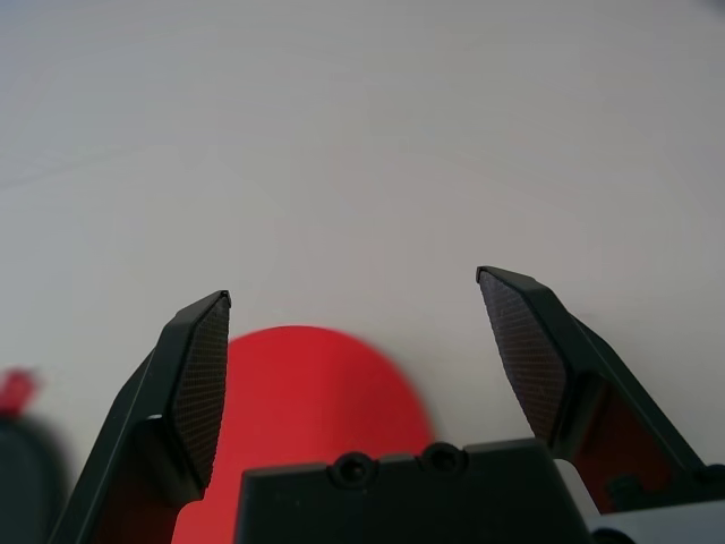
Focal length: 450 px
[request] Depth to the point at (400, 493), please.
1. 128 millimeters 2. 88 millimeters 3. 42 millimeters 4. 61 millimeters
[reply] 4
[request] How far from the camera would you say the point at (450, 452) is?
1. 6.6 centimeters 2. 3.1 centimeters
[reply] 1
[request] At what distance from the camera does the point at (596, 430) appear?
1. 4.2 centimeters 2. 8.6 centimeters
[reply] 2
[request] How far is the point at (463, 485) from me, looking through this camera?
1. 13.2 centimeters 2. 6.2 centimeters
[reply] 2
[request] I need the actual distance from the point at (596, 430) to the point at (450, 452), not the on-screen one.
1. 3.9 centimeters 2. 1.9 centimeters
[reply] 1
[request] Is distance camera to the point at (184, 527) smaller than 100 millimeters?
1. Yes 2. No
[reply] 2
